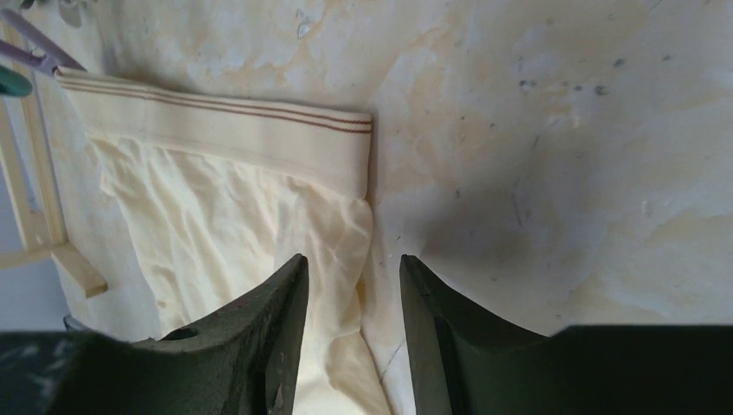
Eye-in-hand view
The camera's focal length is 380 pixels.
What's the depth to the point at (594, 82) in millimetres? 105 millimetres or so.
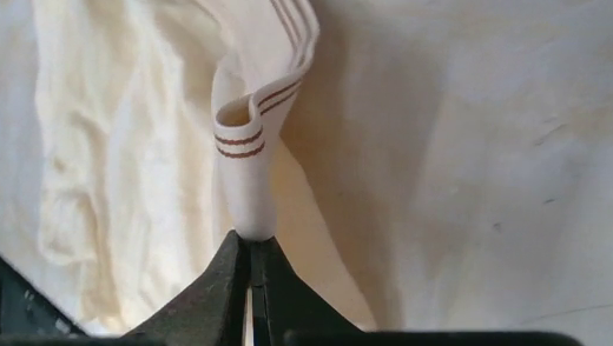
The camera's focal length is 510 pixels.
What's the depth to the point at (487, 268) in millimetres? 168 millimetres or so.
